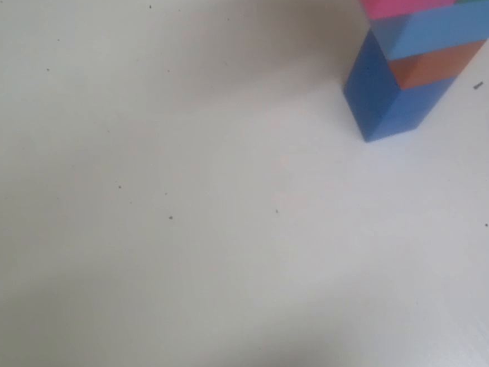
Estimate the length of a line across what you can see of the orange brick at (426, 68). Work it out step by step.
Physical size ≈ 3.3 cm
Opposite edges: (394, 76), (473, 57)
Size in pixels = √((473 - 394)² + (76 - 57)²) = 81 px
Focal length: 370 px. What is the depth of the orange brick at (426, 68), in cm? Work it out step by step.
Distance from the camera = focal length × physical size / size in pixels = 370 × 3.3 / 81 = 15.1 cm
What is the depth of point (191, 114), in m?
0.17
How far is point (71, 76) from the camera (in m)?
0.17
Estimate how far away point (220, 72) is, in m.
0.18
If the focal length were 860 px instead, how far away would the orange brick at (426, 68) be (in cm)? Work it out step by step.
Distance from the camera = focal length × physical size / size in pixels = 860 × 3.3 / 81 = 35.0 cm
